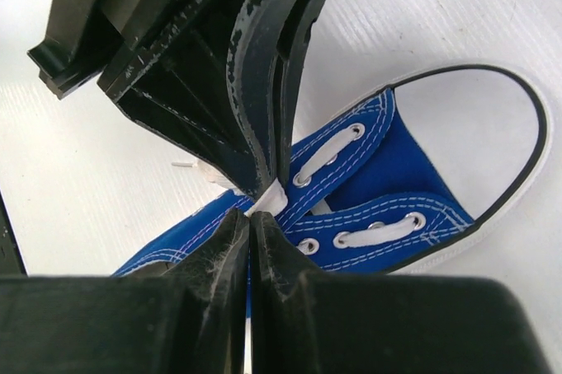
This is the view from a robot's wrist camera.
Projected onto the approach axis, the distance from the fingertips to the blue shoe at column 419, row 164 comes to 2 cm.
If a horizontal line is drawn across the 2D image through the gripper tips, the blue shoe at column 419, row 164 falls above it.
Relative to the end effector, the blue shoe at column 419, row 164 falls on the right.
